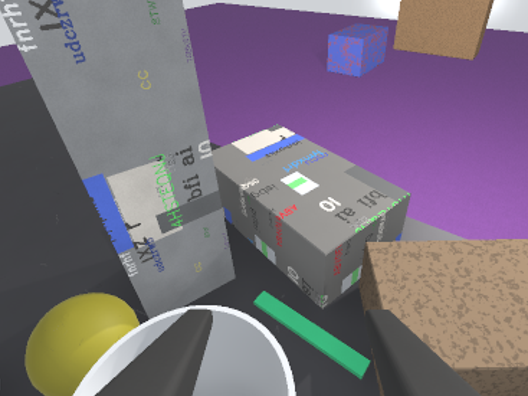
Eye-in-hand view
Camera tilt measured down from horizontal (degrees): 38°
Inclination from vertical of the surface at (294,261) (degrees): 0°
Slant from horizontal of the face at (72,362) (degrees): 50°
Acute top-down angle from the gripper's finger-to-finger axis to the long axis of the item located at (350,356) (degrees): 37°
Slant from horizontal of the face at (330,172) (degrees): 0°
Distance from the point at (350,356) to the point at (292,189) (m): 0.12 m
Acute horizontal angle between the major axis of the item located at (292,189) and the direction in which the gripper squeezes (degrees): 49°
